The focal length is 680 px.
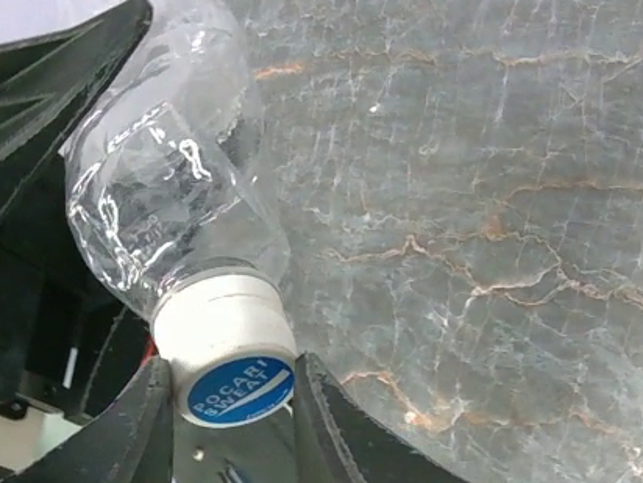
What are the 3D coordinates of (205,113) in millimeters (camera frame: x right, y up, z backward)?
(-30, 33, -175)

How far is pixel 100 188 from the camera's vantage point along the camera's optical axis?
0.17m

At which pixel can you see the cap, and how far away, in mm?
(228, 349), 134 mm

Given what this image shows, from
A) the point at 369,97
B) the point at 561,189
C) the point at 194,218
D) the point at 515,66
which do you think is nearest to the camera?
the point at 194,218

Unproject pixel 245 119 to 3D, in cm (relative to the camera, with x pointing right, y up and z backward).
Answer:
(-2.1, 3.2, -18.3)

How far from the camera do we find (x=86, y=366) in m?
0.23

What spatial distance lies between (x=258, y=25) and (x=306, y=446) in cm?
41.8

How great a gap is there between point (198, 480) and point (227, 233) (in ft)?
1.02

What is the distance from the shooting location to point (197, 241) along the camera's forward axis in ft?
0.54

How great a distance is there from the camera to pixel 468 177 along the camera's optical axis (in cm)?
31.2

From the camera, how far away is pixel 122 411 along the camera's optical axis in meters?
0.10

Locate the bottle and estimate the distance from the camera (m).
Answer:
[166,180], 0.167 m

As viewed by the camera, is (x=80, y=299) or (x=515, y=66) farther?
(x=515, y=66)

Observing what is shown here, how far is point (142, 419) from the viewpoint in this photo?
9.9 cm

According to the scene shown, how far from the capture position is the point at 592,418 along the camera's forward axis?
24.9 cm

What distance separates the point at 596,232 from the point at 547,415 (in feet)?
0.23

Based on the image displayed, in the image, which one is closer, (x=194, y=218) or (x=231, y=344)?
(x=231, y=344)

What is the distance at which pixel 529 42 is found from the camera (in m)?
0.30

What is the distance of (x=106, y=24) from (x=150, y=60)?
0.02 metres
